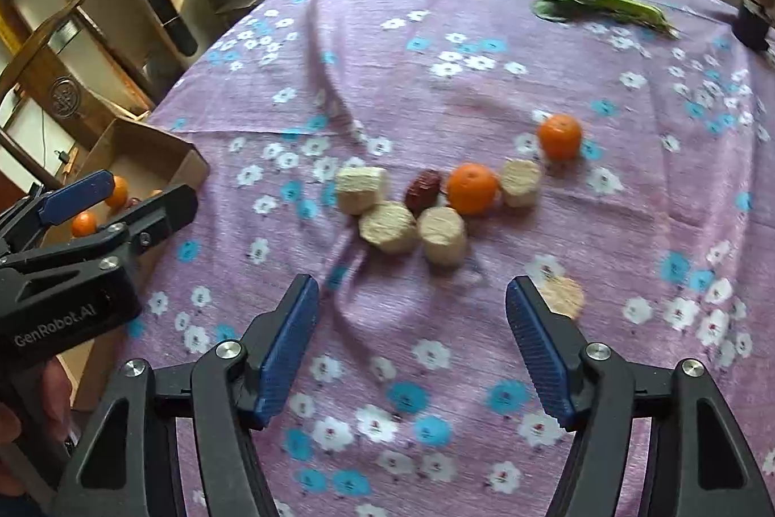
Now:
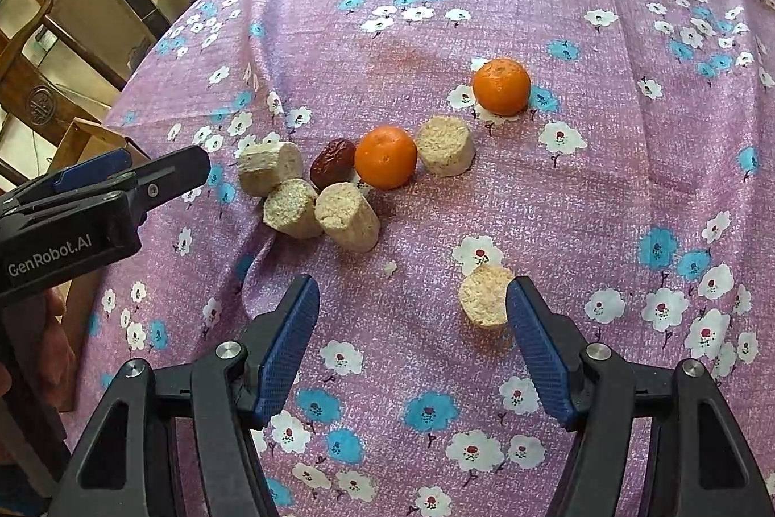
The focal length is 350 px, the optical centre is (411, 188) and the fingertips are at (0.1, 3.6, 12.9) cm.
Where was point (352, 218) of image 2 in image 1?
[456, 237]
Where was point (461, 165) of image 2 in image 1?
[531, 198]
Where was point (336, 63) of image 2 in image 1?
[411, 100]
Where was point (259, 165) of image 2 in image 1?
[359, 187]
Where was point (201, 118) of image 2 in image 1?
[270, 135]
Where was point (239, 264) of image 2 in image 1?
[332, 273]
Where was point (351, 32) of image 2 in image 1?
[422, 73]
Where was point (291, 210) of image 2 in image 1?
[393, 228]
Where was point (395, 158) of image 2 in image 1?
[483, 190]
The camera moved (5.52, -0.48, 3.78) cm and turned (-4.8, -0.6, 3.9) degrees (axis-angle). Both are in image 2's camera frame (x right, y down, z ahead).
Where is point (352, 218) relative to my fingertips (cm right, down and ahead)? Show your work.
Match in image 1: (456, 237)
Lens distortion: small
With the camera's turn undone = (456, 237) rotated by (4.8, 0.6, -3.9) degrees = (462, 204)
Parallax in x = 462 − 352 = 110 px
Pixels from centre = 462 − 411 = 51 px
Depth = (focal length × move right − pixels from centre × move ahead) ÷ parallax = (350 × 5.52 − 51 × 3.78) ÷ 110 = (1932 − 192.78) ÷ 110 = 1739.22 ÷ 110 = 15.8 cm
Right of the camera = (x − centre x) × depth ÷ focal length = (352 − 411) × 15.8 ÷ 350 = -2.7 cm
Down from the camera = (y − centre y) × depth ÷ focal length = (218 − 188) × 15.8 ÷ 350 = 1.4 cm
Offset = (right, down, depth) − fingertips = (-2.7, 1.4, 15.8) − (0.1, 3.6, 12.9) = (-2.8, -2.2, 2.9) cm
Between the fingers? no
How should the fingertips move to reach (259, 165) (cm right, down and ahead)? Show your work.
Match in image 1: (359, 187)
Lens distortion: too large to triangulate
Estimated depth ≈ 18.6 cm
Right of the camera ≈ -8.6 cm
Down from the camera ≈ -1.3 cm
Offset = (right, down, depth) − fingertips = (-8.6, -1.3, 18.6) − (0.1, 3.6, 12.9) = (-8.7, -4.9, 5.7) cm
Between the fingers? no
